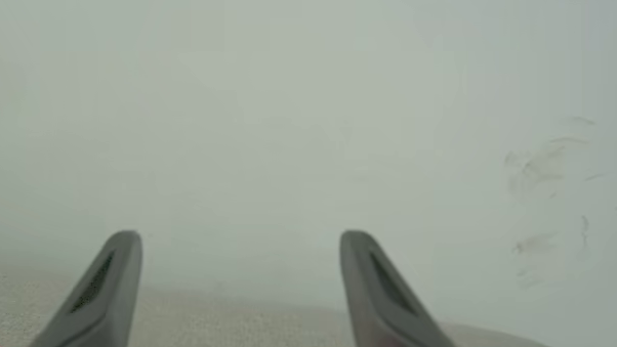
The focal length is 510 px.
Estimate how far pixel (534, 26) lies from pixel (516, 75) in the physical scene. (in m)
0.049 m.
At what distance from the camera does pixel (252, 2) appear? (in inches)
20.0 in.
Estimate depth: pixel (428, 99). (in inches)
21.8 in.
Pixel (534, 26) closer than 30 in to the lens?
Yes.
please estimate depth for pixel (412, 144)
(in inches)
22.2 in.
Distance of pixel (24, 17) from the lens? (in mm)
486 mm.
